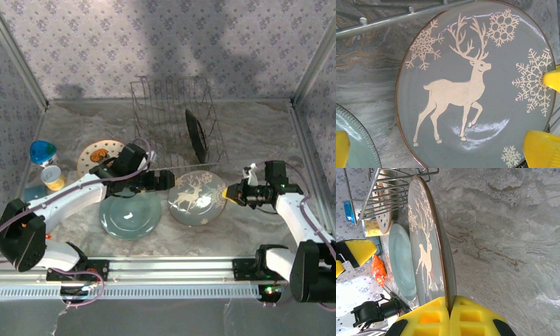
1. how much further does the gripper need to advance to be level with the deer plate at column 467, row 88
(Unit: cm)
11.2 centimetres
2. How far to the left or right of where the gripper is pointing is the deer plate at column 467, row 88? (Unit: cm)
Right 3.7 centimetres
